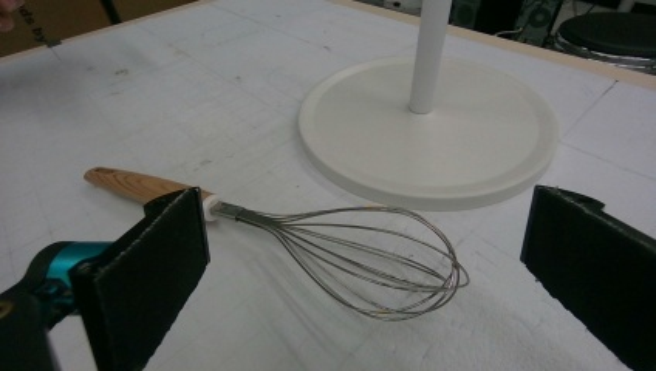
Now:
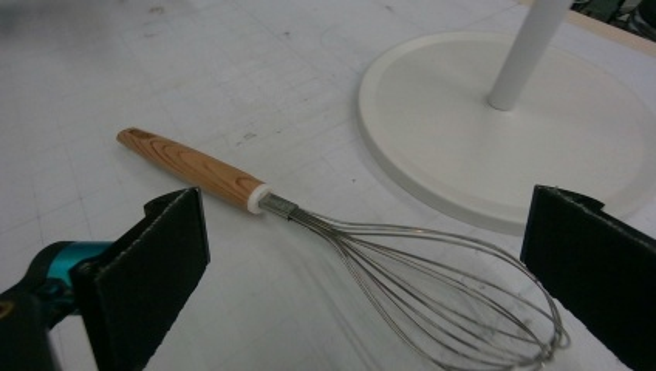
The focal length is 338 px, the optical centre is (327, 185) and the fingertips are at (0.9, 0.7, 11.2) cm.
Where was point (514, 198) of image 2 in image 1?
[439, 180]
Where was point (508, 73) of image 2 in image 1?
[419, 82]
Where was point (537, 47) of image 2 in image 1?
[434, 57]
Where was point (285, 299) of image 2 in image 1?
[237, 288]
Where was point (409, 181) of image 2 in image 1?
[343, 179]
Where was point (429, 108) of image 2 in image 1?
[360, 120]
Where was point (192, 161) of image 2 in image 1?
[151, 185]
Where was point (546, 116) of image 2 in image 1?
[459, 113]
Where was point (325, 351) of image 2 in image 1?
[274, 326]
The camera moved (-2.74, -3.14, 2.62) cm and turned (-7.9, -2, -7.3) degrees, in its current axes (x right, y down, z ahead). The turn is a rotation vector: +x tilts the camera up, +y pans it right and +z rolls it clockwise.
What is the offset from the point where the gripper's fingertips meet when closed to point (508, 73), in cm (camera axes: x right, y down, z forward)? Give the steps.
Match in image 1: (419, 82)
Lens distortion: small
With the camera's turn undone = (419, 82) rotated by (7.9, 2, 7.3) degrees = (453, 42)
Disparity in x = 453 - 508 = -55 px
Pixels from centre = 453 - 327 = 126 px
Depth = (focal length · move right - pixels from centre · move ahead) / disparity = (338 · (-2.74) - 126 · 2.62) / (-55) = (-926.12 - 330.12) / (-55) = -1256.24 / (-55) = 22.8 cm
Right of the camera ≈ 12.3 cm
Down from the camera ≈ -7.7 cm
From the fingertips = (right, down, depth) - fingertips = (12.3, -7.7, 22.8) - (0.9, 0.7, 11.2) = (11.4, -8.4, 11.6) cm
Is that point where the fingertips would close? no
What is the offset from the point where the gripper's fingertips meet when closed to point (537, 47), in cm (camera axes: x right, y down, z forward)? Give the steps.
Match in image 1: (434, 57)
Lens distortion: small
With the camera's turn undone = (434, 57) rotated by (7.9, 2, 7.3) degrees = (474, 15)
Disparity in x = 474 - 537 = -63 px
Pixels from centre = 474 - 327 = 147 px
Depth = (focal length · move right - pixels from centre · move ahead) / disparity = (338 · (-2.74) - 147 · 2.62) / (-63) = (-926.12 - 385.14) / (-63) = -1311.26 / (-63) = 20.8 cm
Right of the camera ≈ 13.1 cm
Down from the camera ≈ -8.6 cm
From the fingertips = (right, down, depth) - fingertips = (13.1, -8.6, 20.8) - (0.9, 0.7, 11.2) = (12.2, -9.3, 9.6) cm
Is that point where the fingertips would close? no
